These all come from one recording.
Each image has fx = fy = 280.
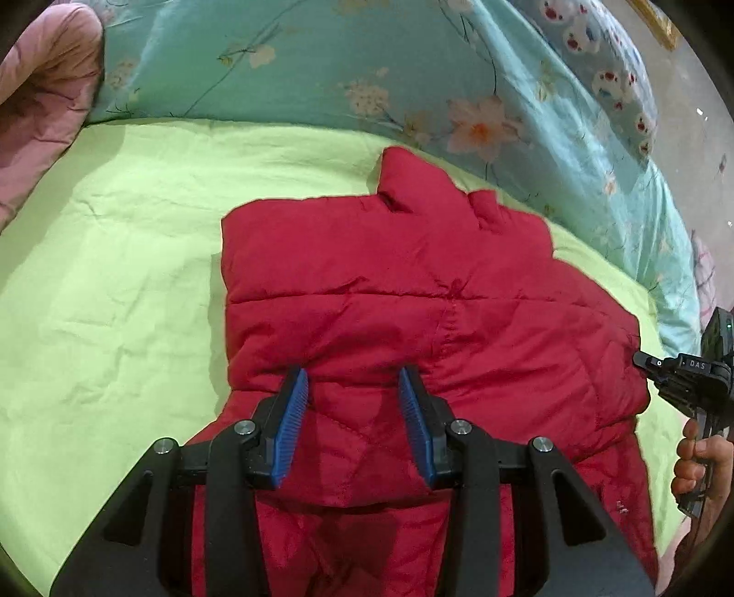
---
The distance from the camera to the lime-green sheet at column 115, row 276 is 6.3 inches.
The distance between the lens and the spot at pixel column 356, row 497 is 4.2 inches.
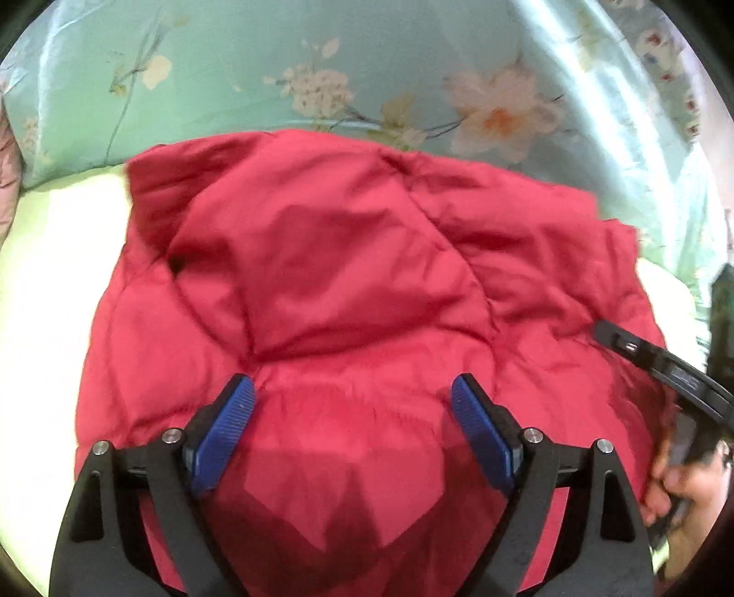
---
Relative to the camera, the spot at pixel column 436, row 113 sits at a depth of 6.7 inches.
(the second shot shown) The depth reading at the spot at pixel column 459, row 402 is 3.9 inches.
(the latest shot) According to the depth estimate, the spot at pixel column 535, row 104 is 5.6 inches from the camera.
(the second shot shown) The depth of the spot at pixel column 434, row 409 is 4.2 inches.
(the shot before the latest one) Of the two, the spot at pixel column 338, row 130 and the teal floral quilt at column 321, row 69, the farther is the spot at pixel column 338, row 130.
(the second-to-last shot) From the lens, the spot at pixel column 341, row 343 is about 5.1 inches away.
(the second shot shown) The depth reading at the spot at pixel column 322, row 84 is 6.0 inches.
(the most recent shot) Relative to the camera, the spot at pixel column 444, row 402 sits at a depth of 4.3 inches.
